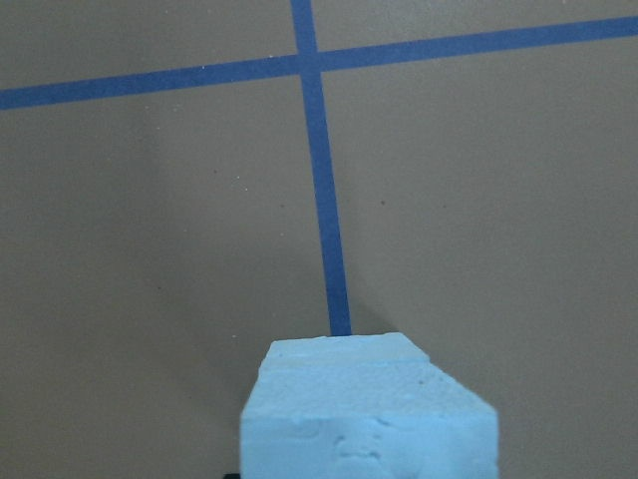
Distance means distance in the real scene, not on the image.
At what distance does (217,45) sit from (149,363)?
0.515ft

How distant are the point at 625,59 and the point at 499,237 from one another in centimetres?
10.8

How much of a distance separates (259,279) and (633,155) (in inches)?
7.54

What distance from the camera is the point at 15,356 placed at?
0.220m

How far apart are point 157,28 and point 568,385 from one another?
263 millimetres

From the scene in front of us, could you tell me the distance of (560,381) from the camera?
221 mm

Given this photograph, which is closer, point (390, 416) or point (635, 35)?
point (390, 416)

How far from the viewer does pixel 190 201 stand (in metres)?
0.223

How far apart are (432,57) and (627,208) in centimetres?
12.0

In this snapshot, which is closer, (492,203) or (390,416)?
(390,416)

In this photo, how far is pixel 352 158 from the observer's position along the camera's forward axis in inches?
8.83

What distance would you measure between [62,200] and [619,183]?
0.885 feet

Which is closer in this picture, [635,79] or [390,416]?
[390,416]

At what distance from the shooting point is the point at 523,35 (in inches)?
8.90

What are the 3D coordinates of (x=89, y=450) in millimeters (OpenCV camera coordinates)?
(-109, 99, 219)

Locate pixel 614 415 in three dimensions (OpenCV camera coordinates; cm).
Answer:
(14.1, 8.3, 22.0)

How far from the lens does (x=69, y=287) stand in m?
0.221

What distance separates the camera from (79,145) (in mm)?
224

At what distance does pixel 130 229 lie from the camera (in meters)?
0.223

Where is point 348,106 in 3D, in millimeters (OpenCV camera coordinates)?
(14, -66, 225)

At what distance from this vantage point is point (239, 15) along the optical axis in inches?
8.91
